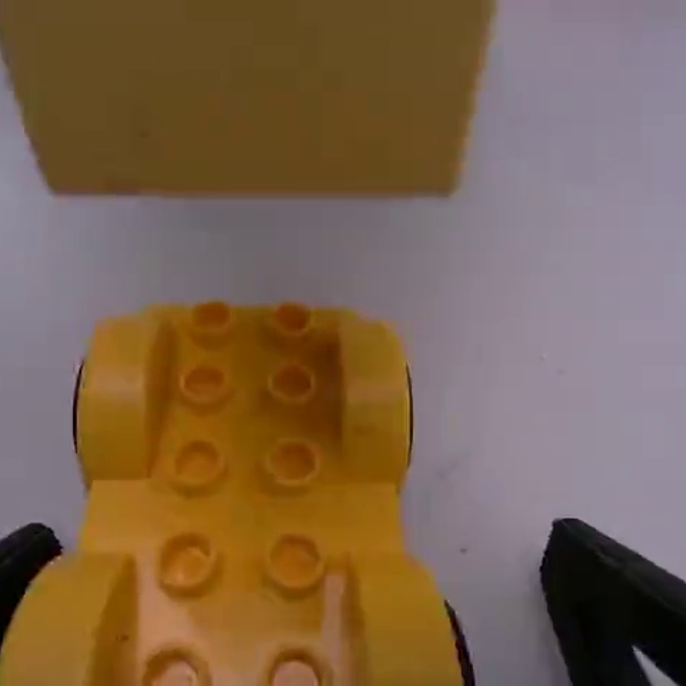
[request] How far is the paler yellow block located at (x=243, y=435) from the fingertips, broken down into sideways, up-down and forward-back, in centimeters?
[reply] 1.0 left, 1.9 up, 0.8 forward
